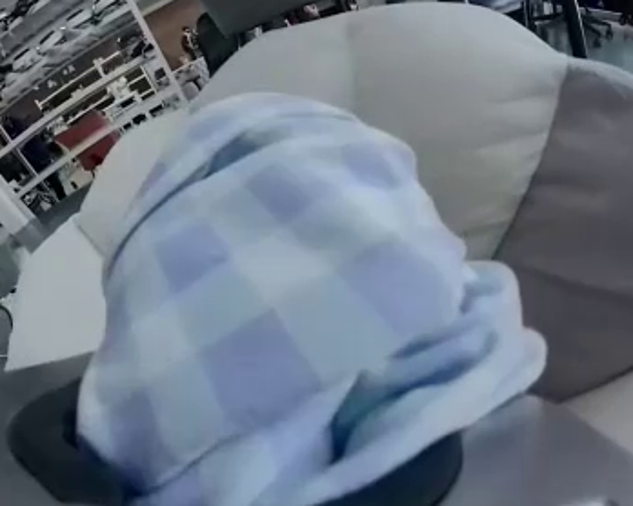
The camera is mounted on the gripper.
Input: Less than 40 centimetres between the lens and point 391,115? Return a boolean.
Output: True
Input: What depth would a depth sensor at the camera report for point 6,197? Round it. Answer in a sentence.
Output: Point 6,197 sits about 142 centimetres away.
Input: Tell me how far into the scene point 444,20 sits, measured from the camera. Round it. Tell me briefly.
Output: 24 centimetres from the camera.
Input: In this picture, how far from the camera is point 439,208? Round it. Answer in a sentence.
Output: The camera is 27 centimetres from point 439,208.
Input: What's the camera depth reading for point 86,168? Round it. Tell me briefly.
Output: 224 centimetres or so.
